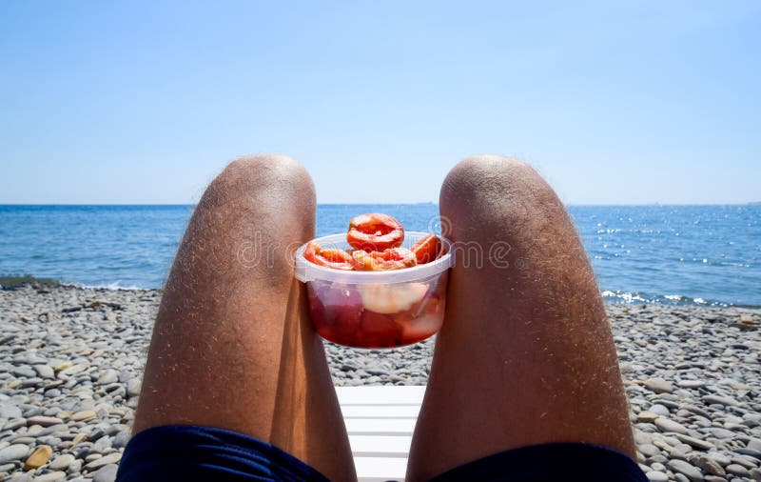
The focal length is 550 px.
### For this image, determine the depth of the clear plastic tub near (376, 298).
0.490m.

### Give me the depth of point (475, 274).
0.536m.

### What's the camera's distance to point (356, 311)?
0.498m.

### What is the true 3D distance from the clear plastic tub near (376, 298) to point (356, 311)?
0.024m.

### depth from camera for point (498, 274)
0.524m.

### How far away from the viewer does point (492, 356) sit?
0.505m.

